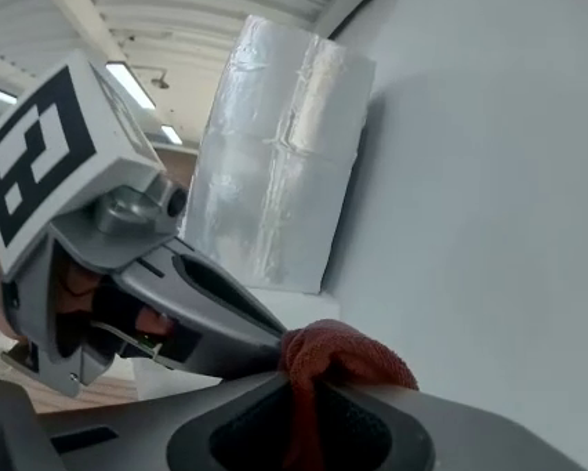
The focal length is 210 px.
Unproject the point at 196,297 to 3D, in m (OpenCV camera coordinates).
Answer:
(-0.046, 0.028, 0.090)

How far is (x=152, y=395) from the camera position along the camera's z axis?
0.347 meters

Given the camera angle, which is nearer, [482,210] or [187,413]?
[187,413]

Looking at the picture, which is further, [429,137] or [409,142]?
[409,142]

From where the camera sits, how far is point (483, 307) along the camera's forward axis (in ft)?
0.751

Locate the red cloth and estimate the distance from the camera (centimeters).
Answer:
(338, 351), 8.8 centimeters

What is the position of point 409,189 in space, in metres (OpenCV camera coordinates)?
(0.247, -0.105, 0.418)

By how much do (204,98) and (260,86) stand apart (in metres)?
3.053

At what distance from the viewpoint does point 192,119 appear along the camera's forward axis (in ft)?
11.411

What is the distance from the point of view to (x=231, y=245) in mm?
463

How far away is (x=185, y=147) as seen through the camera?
14.326ft

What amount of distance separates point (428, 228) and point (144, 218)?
421 millimetres

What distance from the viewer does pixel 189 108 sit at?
3019 mm

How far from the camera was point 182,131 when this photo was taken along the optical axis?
4.148m

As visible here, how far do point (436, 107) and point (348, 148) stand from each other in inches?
8.95

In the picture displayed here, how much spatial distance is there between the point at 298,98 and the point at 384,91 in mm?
301

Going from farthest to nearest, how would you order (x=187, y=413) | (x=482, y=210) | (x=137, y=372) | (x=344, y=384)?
(x=137, y=372)
(x=482, y=210)
(x=344, y=384)
(x=187, y=413)

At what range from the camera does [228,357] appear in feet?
0.275
